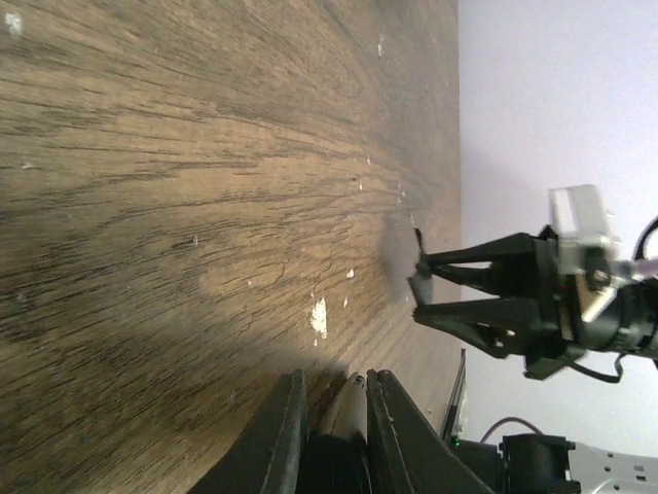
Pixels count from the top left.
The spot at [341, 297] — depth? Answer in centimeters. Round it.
approximately 21 cm
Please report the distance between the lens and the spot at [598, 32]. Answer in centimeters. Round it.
approximately 67 cm
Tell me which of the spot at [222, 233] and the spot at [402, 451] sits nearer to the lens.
the spot at [402, 451]
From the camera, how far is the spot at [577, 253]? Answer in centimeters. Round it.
approximately 22 cm
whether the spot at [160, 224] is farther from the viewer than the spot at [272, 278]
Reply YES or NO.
NO
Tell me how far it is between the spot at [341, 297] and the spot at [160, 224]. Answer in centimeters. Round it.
approximately 12 cm
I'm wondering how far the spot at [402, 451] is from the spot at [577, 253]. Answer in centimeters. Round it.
approximately 21 cm
